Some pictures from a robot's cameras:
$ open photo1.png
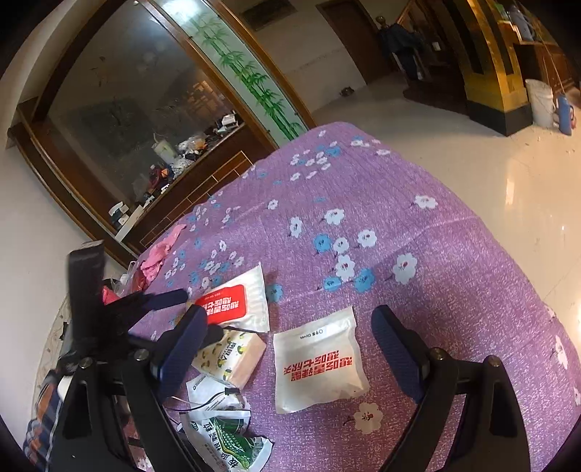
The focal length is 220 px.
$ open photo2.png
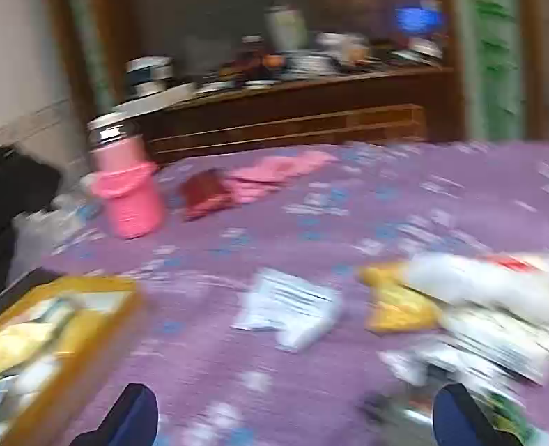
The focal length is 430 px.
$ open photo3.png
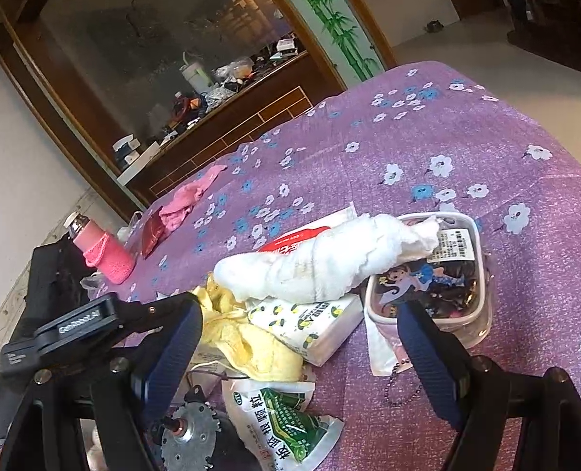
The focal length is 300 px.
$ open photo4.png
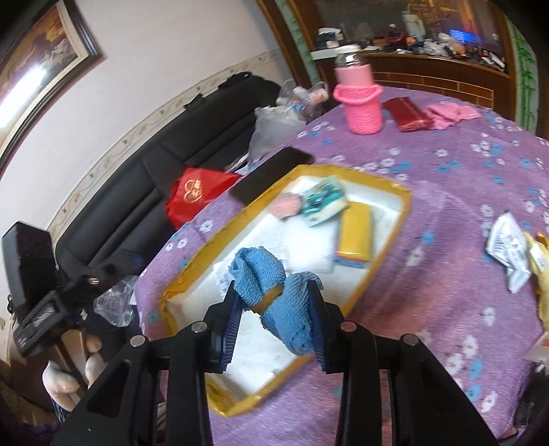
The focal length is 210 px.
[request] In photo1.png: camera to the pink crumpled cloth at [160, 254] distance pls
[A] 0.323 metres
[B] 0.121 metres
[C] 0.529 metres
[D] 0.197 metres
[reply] C
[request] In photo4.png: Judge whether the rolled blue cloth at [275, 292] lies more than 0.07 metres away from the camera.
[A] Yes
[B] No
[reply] A
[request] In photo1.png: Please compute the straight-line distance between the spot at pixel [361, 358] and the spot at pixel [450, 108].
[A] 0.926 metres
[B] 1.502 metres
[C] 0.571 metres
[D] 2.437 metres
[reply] D
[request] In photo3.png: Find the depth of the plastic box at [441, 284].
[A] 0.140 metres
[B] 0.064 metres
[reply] A
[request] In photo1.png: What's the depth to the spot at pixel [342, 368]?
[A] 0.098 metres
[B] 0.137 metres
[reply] B
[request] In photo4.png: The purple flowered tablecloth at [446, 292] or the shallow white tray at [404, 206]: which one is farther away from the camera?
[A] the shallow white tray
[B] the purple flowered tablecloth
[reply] A
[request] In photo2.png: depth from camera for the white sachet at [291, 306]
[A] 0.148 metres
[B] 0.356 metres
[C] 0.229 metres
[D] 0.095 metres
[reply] B
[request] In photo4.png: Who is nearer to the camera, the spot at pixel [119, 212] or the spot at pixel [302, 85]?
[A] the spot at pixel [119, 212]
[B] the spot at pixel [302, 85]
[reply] A
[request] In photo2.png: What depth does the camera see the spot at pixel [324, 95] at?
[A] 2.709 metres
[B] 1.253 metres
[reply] B
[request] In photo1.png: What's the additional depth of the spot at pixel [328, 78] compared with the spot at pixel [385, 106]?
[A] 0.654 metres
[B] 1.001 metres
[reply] B
